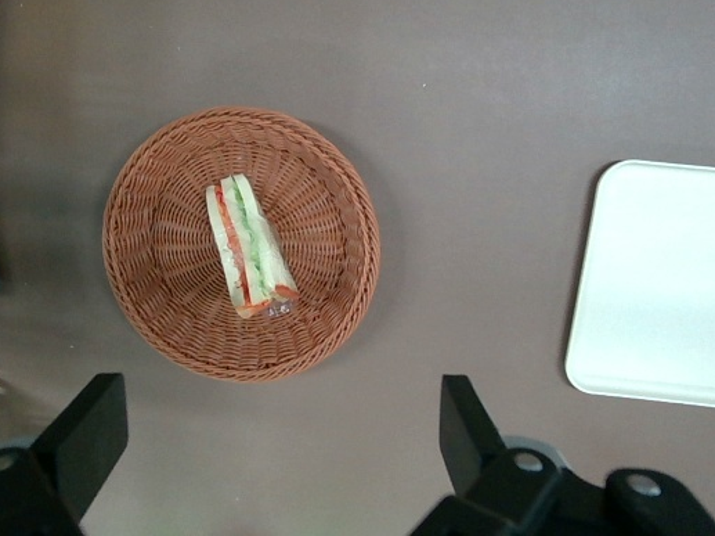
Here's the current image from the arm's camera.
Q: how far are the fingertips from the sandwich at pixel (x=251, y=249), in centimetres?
35.5 cm away.
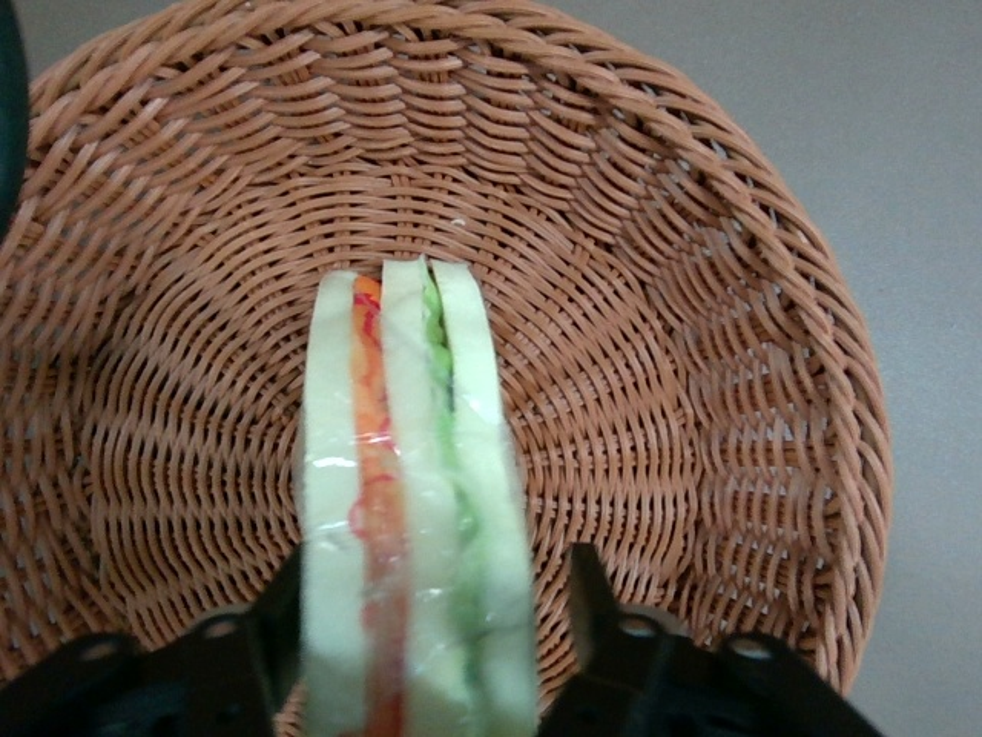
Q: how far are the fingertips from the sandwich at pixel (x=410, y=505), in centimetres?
4.2 cm away.
